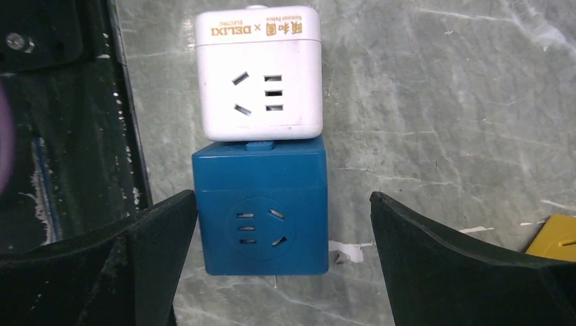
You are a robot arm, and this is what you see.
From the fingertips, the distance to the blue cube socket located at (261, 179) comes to 2.7 centimeters.
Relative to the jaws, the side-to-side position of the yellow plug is 15.4 centimeters to the right.
